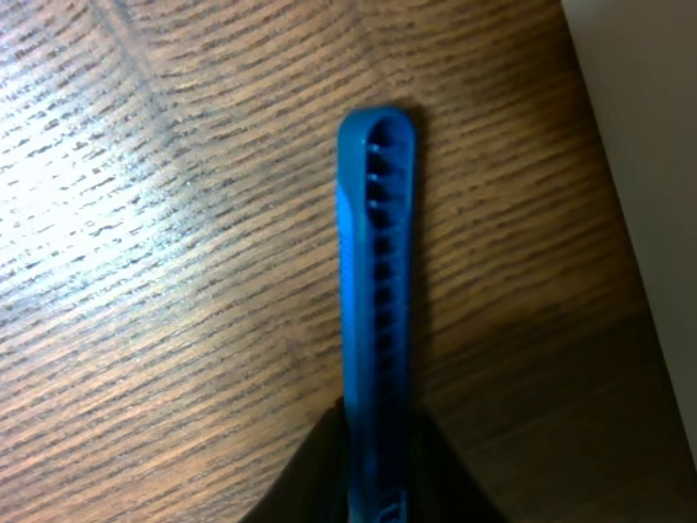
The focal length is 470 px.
The estimated depth of point (259, 358) from the camera is 9 centimetres.
The distance between the camera and point (50, 289) comes out to 9 centimetres.
Going straight from point (233, 347) to point (551, 173) covers 7 centimetres.
For point (80, 45) versus point (553, 363), closer to the camera is point (80, 45).
The estimated depth of point (433, 66) from the camera is 8 centimetres.
